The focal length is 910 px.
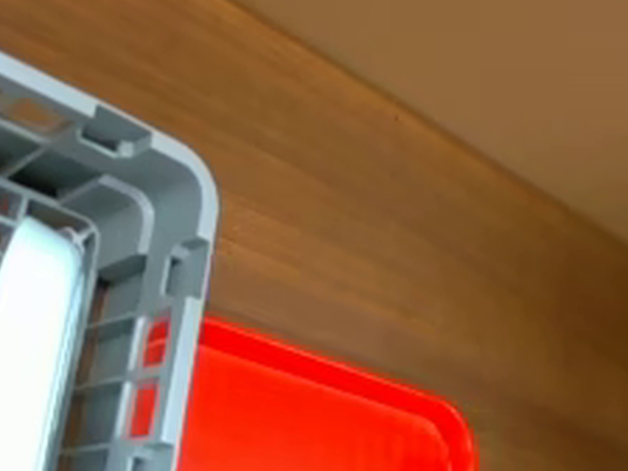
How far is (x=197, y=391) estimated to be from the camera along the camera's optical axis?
1.675ft

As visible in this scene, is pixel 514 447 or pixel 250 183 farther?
pixel 514 447

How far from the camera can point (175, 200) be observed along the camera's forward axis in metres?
0.438

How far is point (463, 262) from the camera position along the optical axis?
0.708m

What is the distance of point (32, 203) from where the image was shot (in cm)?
46.1

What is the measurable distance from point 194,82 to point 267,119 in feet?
0.189

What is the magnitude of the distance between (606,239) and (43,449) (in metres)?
0.717

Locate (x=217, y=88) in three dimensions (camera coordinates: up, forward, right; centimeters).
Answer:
(9.1, 57.8, -5.9)

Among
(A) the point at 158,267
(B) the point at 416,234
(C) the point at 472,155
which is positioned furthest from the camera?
(C) the point at 472,155

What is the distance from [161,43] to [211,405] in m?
0.217

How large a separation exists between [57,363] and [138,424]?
0.173m

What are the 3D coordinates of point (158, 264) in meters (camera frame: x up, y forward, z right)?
(-0.014, 0.434, -0.072)

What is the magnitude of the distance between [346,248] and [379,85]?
0.443 ft

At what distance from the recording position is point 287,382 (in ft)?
1.822

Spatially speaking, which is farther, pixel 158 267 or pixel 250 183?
pixel 250 183

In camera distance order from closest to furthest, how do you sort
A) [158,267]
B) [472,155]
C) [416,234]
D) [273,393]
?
[158,267]
[273,393]
[416,234]
[472,155]

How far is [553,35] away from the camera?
23.55 inches

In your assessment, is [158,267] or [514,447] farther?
[514,447]

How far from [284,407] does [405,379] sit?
0.115 metres

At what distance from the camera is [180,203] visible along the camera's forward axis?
434 mm

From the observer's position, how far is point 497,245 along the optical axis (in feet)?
2.435

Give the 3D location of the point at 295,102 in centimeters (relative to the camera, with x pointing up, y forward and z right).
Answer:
(8.9, 62.2, -1.1)

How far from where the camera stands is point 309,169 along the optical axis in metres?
0.615
